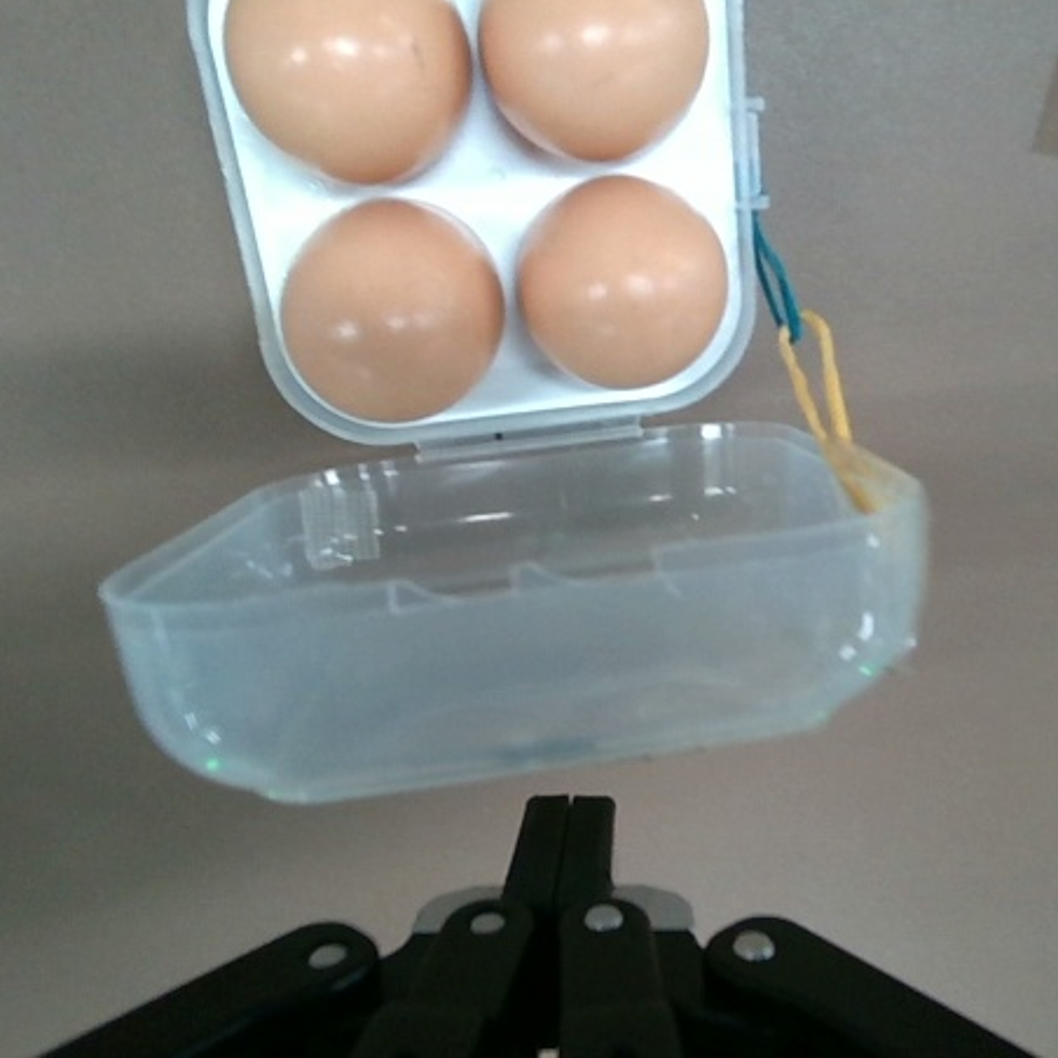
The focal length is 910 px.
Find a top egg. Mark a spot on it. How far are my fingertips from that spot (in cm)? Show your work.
Where the fingertips would meet: pixel (570, 849), depth ~ 16.4 cm
Top egg: pixel (591, 17), depth ~ 15.3 cm
Ahead = object depth - fingertip depth = 15.3 - 16.4 = -1.1 cm
Right of the fingertips ~ 0.4 cm
Down from the fingertips ~ -14.5 cm
Total distance = sqrt(ahead**2 + right**2 + down**2) = sqrt((-1.1)**2 + 0.4**2 + (-14.5)**2) = 14.5 cm
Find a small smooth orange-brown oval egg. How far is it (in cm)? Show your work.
Location: (347, 45)
Opposite edges: (228, 58), (469, 58)
Apparent size = 469 - 228 = 241 px
Actual size ~ 4.0 cm
Distance from the camera = focal length * actual size / apparent size = 910 * 4.0 / 241 = 15.1 cm
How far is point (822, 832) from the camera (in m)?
0.28
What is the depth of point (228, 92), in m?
0.17
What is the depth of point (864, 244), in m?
0.23
